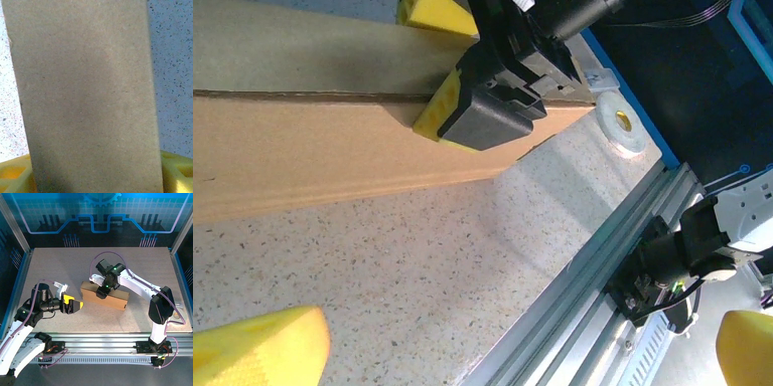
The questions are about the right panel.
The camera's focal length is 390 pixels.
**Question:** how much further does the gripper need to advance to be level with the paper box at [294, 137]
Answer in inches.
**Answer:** 5 in

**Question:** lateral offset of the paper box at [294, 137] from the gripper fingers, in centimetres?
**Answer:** left: 12 cm

